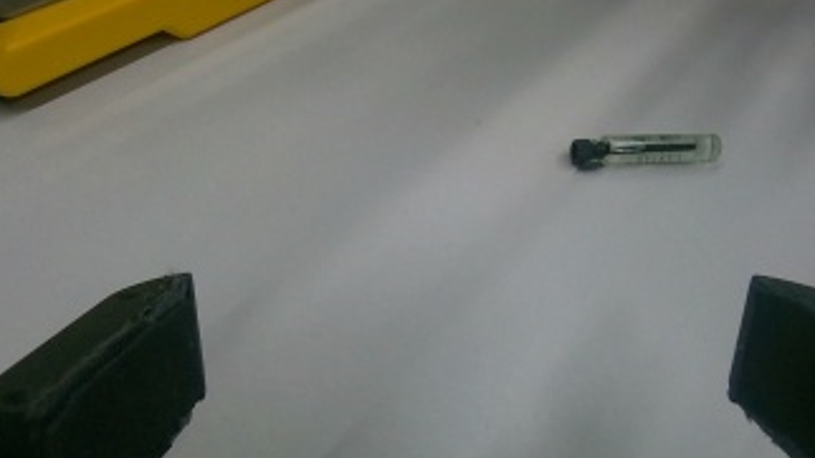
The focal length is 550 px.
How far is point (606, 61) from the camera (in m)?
0.231
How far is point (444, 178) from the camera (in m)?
0.186
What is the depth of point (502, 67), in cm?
22.5
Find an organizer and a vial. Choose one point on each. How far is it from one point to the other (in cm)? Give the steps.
Organizer: pixel (72, 31), depth ≈ 18.7 cm
Vial: pixel (646, 148), depth ≈ 18.7 cm
Offset in the image plane ≈ 20.0 cm
Depth offset = 18.7 - 18.7 = 0.0 cm
Total distance = sqrt(offset in the image plane^2 + depth offset^2) = sqrt(20.0^2 + 0.0^2) = 20.0 cm
